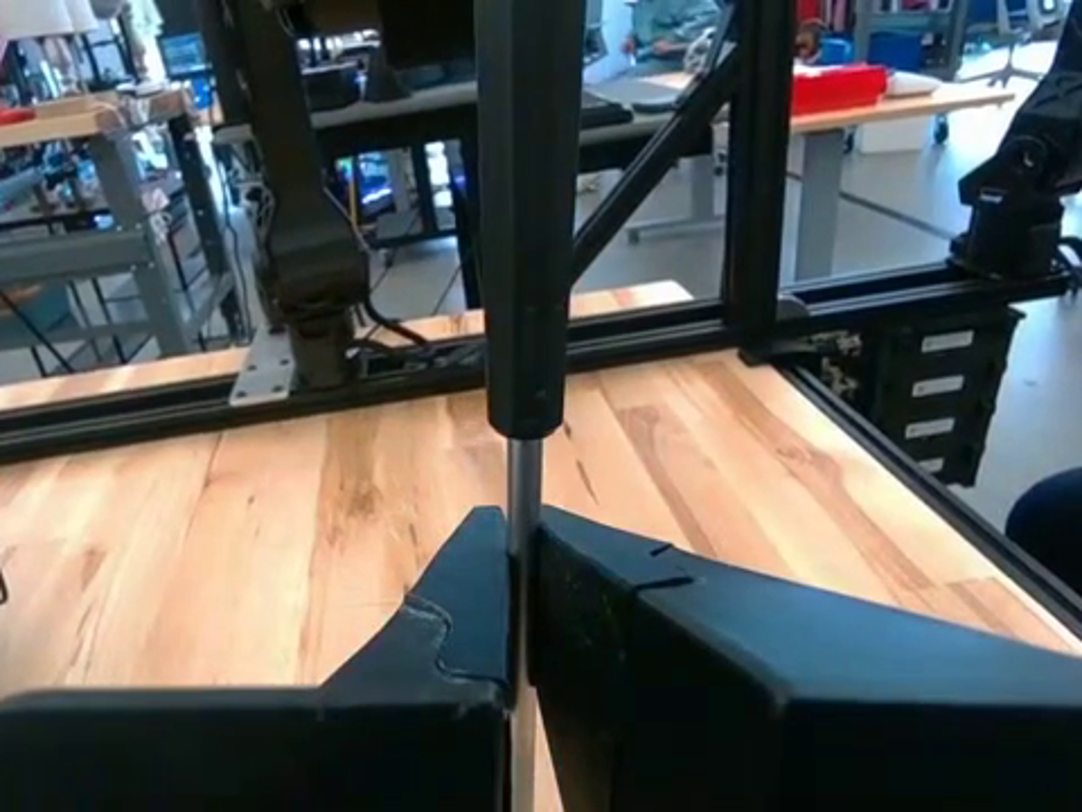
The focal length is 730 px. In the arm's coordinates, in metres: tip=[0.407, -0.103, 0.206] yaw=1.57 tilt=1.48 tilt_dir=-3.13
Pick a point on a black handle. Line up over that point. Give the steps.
Black handle: at (521, 226)
Going straight down, the gripper lands: below the image
Gap right in the image ≈ 0.003 m
Gap up in the image ≈ -0.013 m, after correcting for the viewing angle (in raw pixels, the point is above the landing spot)
Image right, in the arm's axes = (cos(yaw), sin(yaw)) = (cos(1.57), sin(1.57)) = (0.001, 1.000)
Image up, in the arm's axes = (-sin(yaw), cos(yaw)) = (-1.000, 0.001)
Move = gap right * image right + gap up * image up = 0.003 * (0.001, 1.000) + (-0.013) * (-1.000, 0.001) = (0.013, 0.003) m
Target = tip + move = (0.407, -0.103) + (0.013, 0.003) = (0.420, -0.100) m
Distance to move = sqrt(0.013^2 + 0.003^2) = 0.013 m
Lined up already (within 0.02 m)? 0.013 < 0.02, so yes
